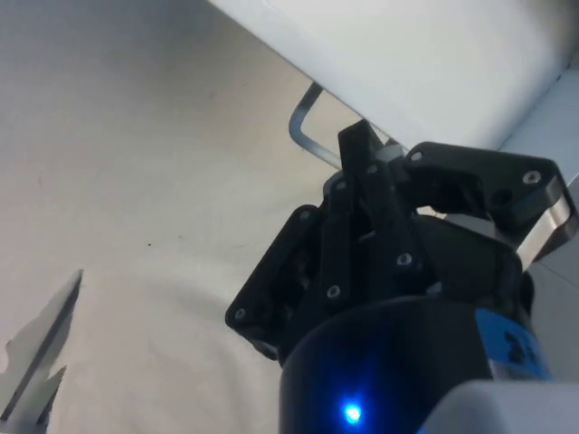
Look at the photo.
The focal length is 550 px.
<question>How far away from the viewer does point (48, 48) sit?</question>
<answer>46.2 centimeters</answer>
<question>How far does point (135, 325) lie from the point of view of this shot?</question>
<answer>63.5 centimeters</answer>
<question>Point (194, 147) is how far from the camera?</question>
<answer>56.8 centimeters</answer>
<question>what is distance of point (100, 154) to the camera</question>
<answer>52.4 centimeters</answer>
<question>how far away is point (83, 382) from the camera in this shot</question>
<answer>63.3 centimeters</answer>
<question>distance camera point (155, 171)</question>
<answer>55.9 centimeters</answer>
<question>Is point (71, 148) out past 100 centimeters from the camera? Write 1 for yes and 0 for no.</question>
<answer>0</answer>
<question>Point (48, 48) to point (135, 325), how far?</question>
<answer>31.5 centimeters</answer>
